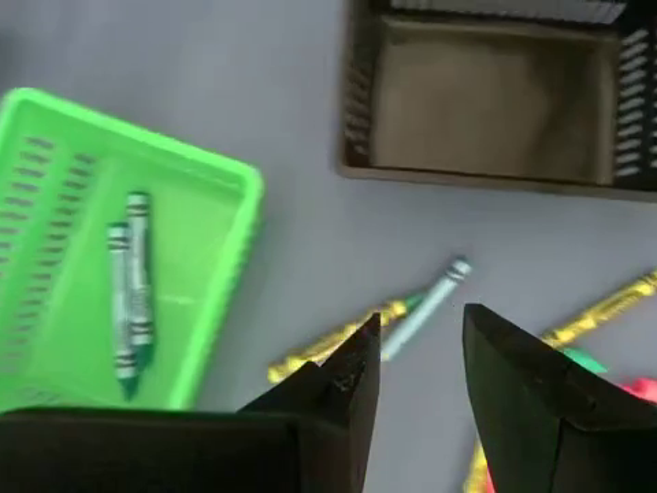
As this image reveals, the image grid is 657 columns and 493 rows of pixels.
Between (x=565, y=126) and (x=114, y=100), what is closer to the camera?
(x=565, y=126)

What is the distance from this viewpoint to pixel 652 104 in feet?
0.638

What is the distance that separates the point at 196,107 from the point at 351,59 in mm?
101

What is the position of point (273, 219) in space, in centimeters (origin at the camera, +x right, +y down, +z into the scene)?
(-2.9, -1.4, 24.4)

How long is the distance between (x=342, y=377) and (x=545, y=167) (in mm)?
205

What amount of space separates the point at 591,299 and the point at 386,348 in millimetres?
113

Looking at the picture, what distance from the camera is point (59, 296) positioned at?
25.1 centimetres

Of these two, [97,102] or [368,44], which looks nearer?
[368,44]

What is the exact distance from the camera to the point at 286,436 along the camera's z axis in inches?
1.40

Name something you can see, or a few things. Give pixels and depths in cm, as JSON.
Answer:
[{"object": "pale crayon", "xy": [434, 297], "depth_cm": 23.0}]

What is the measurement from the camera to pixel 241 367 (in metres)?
0.242

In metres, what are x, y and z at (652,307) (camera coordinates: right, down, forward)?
(0.173, 0.033, 0.220)

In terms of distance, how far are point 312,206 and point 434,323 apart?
0.091 m

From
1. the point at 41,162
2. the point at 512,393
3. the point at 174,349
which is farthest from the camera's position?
the point at 174,349

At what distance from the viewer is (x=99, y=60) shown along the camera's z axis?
10.13 inches

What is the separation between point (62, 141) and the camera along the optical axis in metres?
0.224

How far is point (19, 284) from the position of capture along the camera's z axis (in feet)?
0.756

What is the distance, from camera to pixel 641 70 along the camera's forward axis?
0.203 meters
